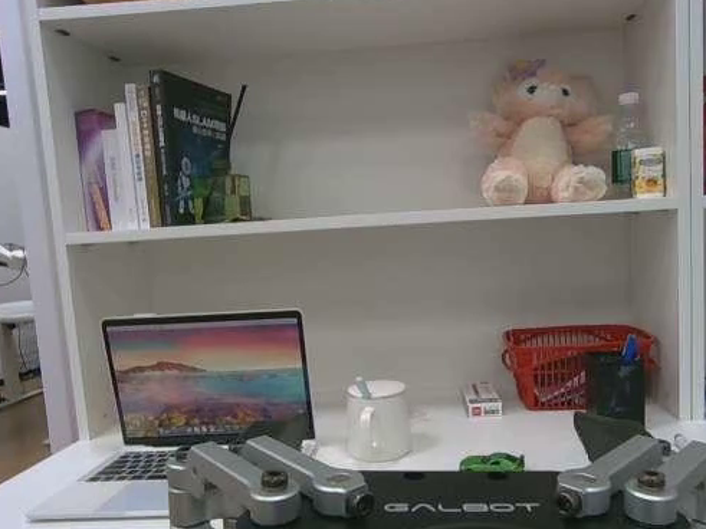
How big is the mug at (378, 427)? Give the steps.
Physical size ≈ 11.1 cm
Edges: (378, 381), (378, 460)
Size in the image = 460 - 381 = 79 px
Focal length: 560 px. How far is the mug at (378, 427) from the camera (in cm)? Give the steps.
Depth = focal length * physical size / size in the image = 560 * 11.1 / 79 = 78.7 cm
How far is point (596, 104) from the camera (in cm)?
100.3
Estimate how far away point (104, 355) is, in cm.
98.5
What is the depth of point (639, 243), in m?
1.025
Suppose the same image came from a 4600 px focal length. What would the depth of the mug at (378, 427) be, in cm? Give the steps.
Depth = focal length * physical size / size in the image = 4600 * 11.1 / 79 = 646.3 cm
